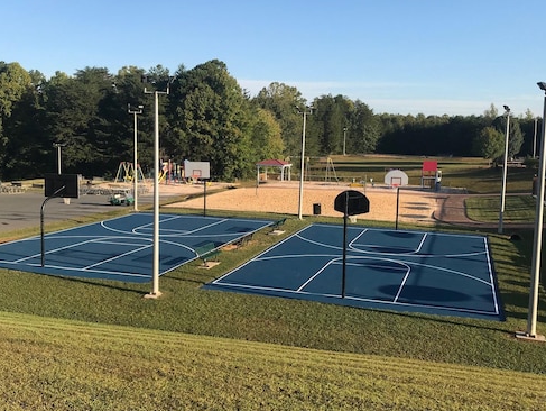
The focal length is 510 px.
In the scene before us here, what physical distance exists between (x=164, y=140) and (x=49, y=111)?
15.7 m

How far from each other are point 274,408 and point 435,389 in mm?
2663

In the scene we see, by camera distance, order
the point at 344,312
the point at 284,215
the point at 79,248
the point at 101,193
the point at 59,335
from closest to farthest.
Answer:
the point at 59,335
the point at 344,312
the point at 79,248
the point at 284,215
the point at 101,193

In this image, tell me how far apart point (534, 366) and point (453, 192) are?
147ft

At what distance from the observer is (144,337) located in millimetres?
10951

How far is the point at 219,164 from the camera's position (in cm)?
6668

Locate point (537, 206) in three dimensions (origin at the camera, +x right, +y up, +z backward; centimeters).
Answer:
(623, -1, -1222)

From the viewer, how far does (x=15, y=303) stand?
14.8 m

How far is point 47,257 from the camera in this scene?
20.6 m

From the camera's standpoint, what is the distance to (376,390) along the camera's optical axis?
7.35 m

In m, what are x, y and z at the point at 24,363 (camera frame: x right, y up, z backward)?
(-3.76, -2.37, -7.78)

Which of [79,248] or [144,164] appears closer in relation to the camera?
[79,248]

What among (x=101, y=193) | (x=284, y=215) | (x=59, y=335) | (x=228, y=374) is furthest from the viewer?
(x=101, y=193)

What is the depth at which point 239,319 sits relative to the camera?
45.0ft

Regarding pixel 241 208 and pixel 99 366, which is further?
pixel 241 208

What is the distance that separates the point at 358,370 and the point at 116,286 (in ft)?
32.8

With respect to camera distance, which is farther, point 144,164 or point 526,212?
point 144,164

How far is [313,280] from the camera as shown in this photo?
18.1 meters

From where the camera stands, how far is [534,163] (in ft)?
211

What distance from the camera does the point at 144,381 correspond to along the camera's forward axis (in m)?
7.36

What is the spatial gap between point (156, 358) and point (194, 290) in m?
7.52

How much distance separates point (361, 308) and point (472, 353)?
365cm

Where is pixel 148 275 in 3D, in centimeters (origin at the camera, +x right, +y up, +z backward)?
(-435, -244, -1796)
